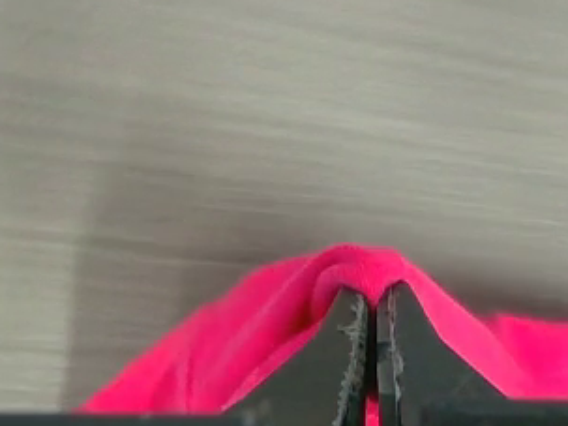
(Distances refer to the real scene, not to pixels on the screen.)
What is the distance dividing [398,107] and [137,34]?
0.171 meters

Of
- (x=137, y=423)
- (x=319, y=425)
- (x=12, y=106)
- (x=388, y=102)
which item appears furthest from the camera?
(x=388, y=102)

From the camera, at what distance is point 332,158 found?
484mm

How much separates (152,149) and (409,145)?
0.545 ft

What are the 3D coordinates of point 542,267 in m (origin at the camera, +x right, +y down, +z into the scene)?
(0.187, 0.040, 0.513)

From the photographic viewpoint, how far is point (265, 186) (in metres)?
0.477

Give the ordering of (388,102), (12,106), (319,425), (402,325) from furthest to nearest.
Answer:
(388,102)
(12,106)
(402,325)
(319,425)

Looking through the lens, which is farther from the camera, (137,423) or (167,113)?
(167,113)

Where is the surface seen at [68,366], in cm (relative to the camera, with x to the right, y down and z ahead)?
(-12.6, 9.1, 46.2)

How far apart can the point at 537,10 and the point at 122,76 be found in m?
0.287

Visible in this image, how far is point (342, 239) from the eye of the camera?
487mm

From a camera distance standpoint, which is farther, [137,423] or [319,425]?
[319,425]

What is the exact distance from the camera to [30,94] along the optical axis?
452mm

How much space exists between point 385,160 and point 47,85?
0.694ft

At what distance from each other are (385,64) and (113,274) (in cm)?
21.8

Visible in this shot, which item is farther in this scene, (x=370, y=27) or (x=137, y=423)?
(x=370, y=27)

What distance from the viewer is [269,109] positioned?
1.560 ft

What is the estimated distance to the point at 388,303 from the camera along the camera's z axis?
0.126 metres

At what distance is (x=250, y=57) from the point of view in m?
0.473

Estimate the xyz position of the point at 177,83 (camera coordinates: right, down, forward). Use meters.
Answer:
(-0.064, -0.080, 0.466)

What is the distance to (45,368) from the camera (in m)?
0.460

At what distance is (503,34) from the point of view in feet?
1.643

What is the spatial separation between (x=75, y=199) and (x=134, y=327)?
84 millimetres
